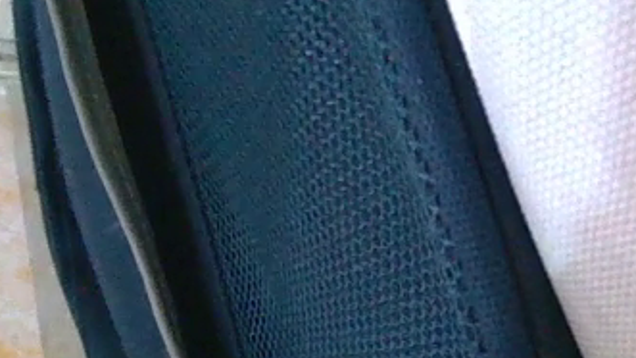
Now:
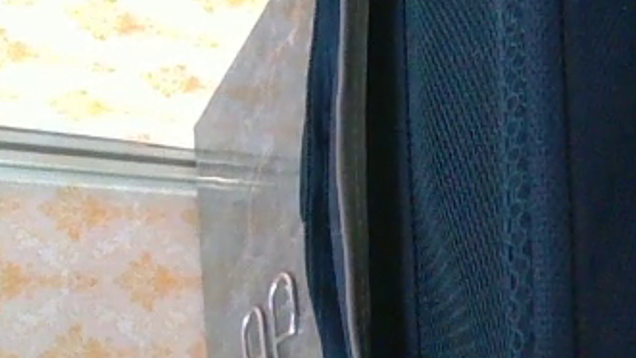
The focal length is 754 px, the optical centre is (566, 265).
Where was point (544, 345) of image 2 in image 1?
moved
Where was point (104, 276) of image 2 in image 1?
out of view
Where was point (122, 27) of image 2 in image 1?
out of view
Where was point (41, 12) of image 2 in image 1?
out of view
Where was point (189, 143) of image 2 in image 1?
out of view
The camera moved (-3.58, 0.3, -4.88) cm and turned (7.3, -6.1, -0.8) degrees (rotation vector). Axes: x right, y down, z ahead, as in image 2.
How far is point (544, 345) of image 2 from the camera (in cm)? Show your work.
Same point in image 1: it moved, so can't triangulate
Depth: about 8.8 cm
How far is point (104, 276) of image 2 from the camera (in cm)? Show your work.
Same point in image 1: out of view, so can't triangulate
Depth: about 71.9 cm
